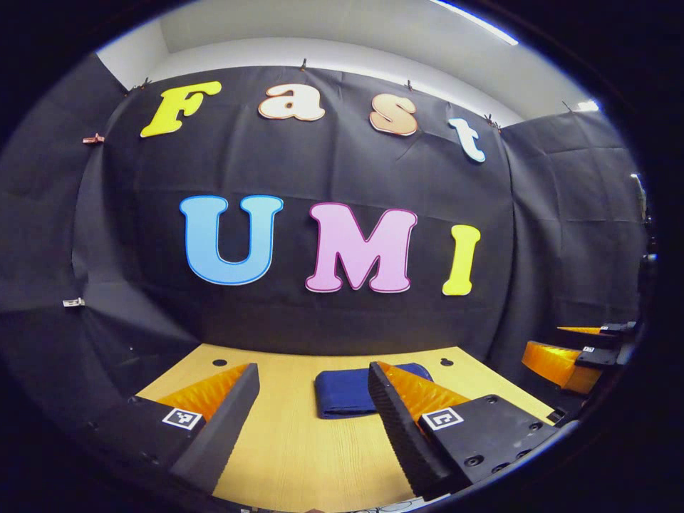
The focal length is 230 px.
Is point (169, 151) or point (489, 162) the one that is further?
point (489, 162)

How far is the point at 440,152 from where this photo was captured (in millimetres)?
780

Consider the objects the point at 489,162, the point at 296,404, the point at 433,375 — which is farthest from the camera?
the point at 489,162

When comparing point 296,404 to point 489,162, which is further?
point 489,162

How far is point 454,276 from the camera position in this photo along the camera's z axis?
0.80 metres

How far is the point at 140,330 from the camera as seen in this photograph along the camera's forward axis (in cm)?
55.5

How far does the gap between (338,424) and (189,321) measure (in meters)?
0.63

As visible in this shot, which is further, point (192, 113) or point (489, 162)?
point (489, 162)

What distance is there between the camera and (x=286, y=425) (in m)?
0.38

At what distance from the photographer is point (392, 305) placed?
767 millimetres

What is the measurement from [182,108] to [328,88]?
56.7 centimetres

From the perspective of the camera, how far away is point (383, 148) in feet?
2.32

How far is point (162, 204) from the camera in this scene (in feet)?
1.82

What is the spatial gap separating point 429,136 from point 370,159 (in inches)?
13.61

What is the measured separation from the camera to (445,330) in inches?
32.97

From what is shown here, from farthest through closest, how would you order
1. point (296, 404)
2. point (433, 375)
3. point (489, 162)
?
1. point (489, 162)
2. point (433, 375)
3. point (296, 404)

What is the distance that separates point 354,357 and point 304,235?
538 millimetres

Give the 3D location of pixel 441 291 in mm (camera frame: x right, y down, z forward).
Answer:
(381, 145, 800)

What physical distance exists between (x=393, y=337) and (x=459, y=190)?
69.8 centimetres

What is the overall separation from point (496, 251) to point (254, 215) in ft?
3.25

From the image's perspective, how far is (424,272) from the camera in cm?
77.1

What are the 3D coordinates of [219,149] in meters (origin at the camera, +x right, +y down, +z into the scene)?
(-0.381, -0.398, 0.578)

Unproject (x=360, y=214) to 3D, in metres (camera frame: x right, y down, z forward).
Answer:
(0.058, -0.149, 0.693)
